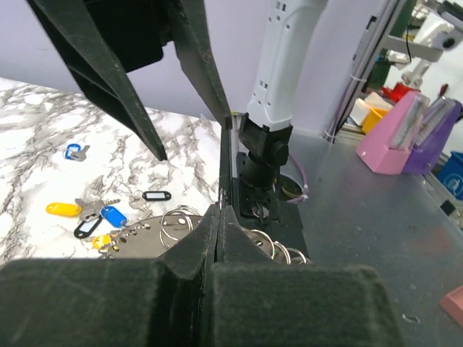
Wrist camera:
Query: Is moving the gripper left a move away from the blue-tagged key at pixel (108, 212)? Return a boolean.
Result: false
Query: To line up with the black-rimmed tag at pixel (85, 228), does the gripper go right or left?
Result: left
Query: State whether the fingertips appear to the right or left of the yellow tag at pixel (69, 210) in the image.
Result: right
